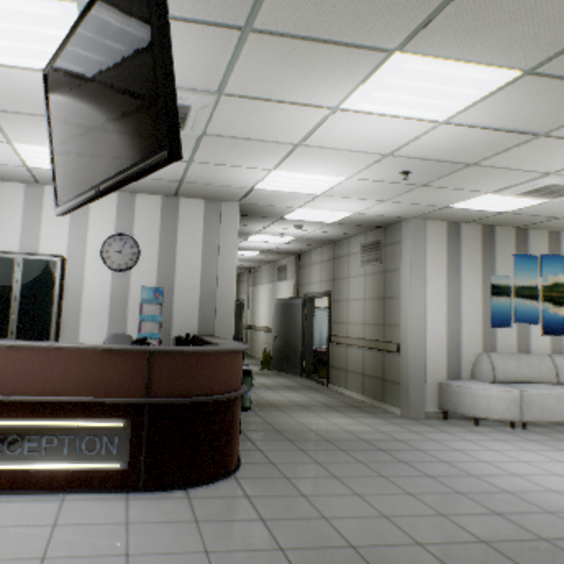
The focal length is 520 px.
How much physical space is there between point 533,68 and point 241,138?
262cm

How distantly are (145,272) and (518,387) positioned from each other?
6.05m

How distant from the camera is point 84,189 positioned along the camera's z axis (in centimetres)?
251

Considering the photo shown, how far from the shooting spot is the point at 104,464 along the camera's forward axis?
169 inches

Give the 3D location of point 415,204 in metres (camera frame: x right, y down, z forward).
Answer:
(1.95, -1.19, 8.05)

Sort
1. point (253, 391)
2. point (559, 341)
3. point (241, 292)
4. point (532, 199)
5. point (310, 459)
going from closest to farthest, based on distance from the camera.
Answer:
point (310, 459) < point (532, 199) < point (559, 341) < point (253, 391) < point (241, 292)

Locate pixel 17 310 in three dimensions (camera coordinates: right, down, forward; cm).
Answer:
(-355, 38, 671)

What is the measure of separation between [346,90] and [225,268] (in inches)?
175

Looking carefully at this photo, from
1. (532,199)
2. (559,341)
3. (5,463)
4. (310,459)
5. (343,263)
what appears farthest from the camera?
(343,263)

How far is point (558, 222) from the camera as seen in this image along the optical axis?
9074 millimetres

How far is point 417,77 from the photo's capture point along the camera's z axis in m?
3.85

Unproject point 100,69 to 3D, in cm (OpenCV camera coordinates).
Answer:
(-80, -94, 219)

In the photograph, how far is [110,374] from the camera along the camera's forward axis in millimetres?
4356

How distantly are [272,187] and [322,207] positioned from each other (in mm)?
1426

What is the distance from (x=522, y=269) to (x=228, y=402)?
671 centimetres

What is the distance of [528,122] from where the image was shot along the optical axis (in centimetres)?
468

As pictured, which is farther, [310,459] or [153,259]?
[153,259]

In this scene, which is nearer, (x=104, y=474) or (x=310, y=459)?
(x=104, y=474)

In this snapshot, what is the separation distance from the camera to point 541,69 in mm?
3718

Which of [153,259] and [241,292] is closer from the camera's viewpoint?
[153,259]

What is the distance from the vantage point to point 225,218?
8.14 meters

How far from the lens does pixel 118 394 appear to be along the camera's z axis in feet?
14.3

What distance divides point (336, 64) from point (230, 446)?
3.52 m
